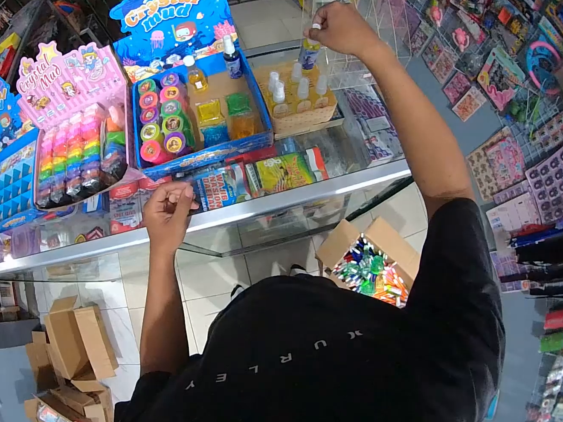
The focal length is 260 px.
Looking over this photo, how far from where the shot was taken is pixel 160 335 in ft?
1.245

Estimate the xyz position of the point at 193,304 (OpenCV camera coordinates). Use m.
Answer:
(-0.495, 0.554, 1.409)

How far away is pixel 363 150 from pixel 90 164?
0.655 meters

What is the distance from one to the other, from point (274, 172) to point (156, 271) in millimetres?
387

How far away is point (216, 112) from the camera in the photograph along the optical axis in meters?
0.491

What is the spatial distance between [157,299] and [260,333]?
0.286 meters

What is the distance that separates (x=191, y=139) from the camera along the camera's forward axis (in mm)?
441

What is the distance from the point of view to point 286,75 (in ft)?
1.522

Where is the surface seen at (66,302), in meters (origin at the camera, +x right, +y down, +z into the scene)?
(-1.296, 0.606, 1.150)

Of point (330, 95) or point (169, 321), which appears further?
point (330, 95)

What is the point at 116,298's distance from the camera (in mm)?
1367

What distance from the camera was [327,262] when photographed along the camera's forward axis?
89.7 centimetres

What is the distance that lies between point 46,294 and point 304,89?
2192 millimetres

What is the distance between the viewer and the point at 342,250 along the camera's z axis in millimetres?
918

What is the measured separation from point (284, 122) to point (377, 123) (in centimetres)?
32.6

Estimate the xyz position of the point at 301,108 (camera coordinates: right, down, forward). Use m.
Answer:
(0.042, -0.188, 0.461)

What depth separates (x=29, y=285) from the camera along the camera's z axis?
1.259 metres

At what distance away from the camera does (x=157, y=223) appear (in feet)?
1.240

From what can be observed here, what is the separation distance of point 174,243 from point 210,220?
87 millimetres
